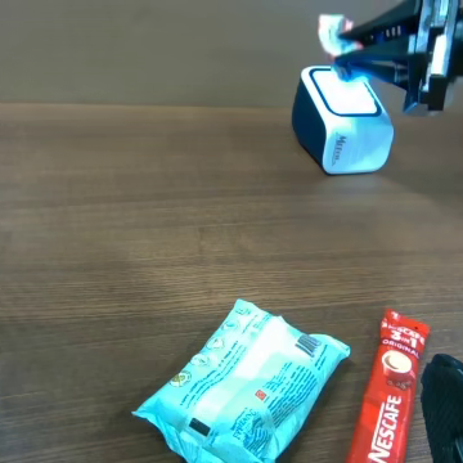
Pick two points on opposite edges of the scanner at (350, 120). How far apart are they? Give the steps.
Actual span ≈ 11.8 cm
Edge pixels: (292, 120), (391, 120)
Span in the image = 391 − 292 = 99 px
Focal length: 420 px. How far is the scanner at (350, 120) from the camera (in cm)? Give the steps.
Distance = focal length × actual span / span in the image = 420 × 11.8 / 99 = 50.1 cm
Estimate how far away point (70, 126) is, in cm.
52.1
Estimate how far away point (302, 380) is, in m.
0.239
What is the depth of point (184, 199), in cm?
42.2
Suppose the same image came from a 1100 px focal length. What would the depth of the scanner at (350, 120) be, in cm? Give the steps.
Distance = focal length × actual span / span in the image = 1100 × 11.8 / 99 = 131.1 cm
